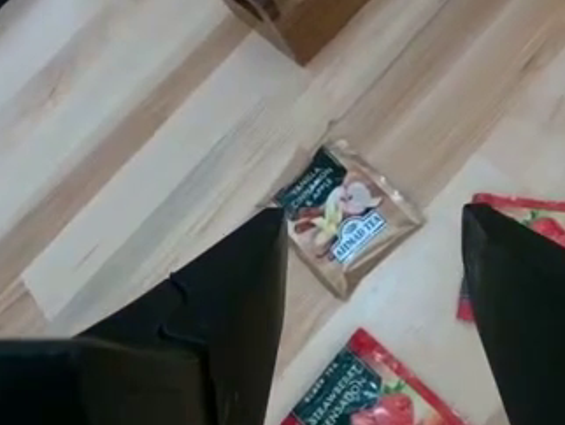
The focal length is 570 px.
1. Teleop check — nudging the hand 0.11 m forward, would it still be short of the beige sachet at <350, 216>?
Yes.
